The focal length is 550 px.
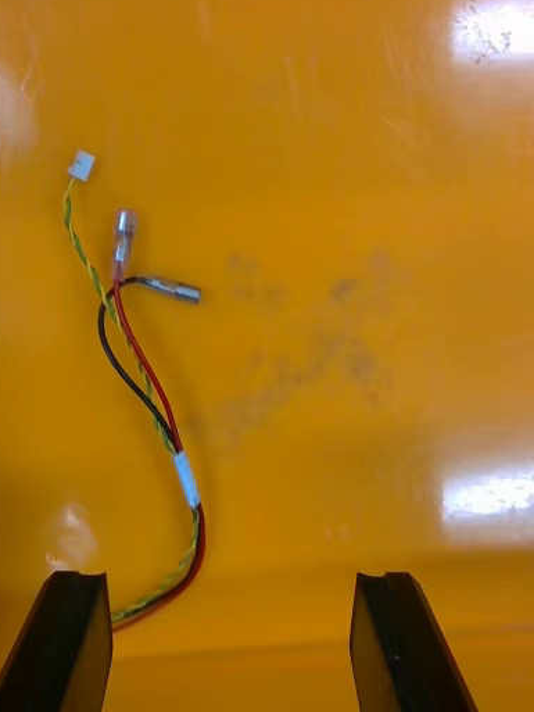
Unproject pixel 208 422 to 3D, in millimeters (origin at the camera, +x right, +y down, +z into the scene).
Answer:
(-21, 24, 201)

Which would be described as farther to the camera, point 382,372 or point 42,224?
point 382,372

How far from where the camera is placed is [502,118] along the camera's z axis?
0.176 metres

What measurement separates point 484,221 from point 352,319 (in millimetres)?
55

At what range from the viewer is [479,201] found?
0.604ft

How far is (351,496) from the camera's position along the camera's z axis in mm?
219

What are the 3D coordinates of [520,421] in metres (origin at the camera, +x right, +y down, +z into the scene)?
(0.096, 0.025, 0.215)

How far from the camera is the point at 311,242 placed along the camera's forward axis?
0.599 ft

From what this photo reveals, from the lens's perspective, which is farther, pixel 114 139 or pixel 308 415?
pixel 308 415

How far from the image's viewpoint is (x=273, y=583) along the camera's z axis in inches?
9.04

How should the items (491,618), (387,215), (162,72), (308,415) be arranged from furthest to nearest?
(491,618) > (308,415) > (387,215) > (162,72)

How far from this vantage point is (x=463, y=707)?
0.270ft

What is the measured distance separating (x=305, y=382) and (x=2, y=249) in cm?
11.3

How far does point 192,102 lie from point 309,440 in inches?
4.91

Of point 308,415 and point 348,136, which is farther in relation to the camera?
point 308,415

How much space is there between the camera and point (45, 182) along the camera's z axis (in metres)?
0.167

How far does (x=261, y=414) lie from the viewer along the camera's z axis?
0.664 ft

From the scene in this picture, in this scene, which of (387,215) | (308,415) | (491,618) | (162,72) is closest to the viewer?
(162,72)

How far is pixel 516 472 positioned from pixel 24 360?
0.627ft

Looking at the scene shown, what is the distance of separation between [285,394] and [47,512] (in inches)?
3.99

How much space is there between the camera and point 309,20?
0.522 feet

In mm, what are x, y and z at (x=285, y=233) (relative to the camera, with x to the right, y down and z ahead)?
(6, -41, 181)

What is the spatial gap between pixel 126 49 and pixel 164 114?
2.1 cm
